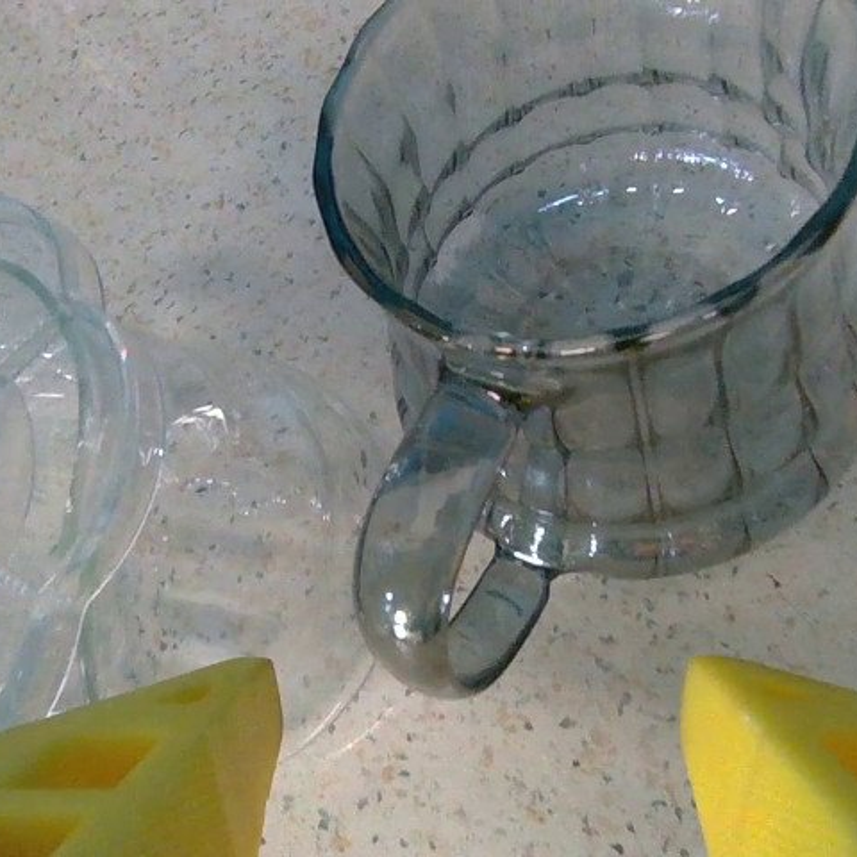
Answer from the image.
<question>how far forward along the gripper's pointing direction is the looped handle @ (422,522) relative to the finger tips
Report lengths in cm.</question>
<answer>About 1.4 centimetres along the axis.</answer>
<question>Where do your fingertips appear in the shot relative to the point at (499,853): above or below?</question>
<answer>The fingertips appear above the point at (499,853) in the shot.</answer>
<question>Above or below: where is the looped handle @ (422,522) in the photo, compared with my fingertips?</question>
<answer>The looped handle @ (422,522) appears above the fingertips in the photo.</answer>
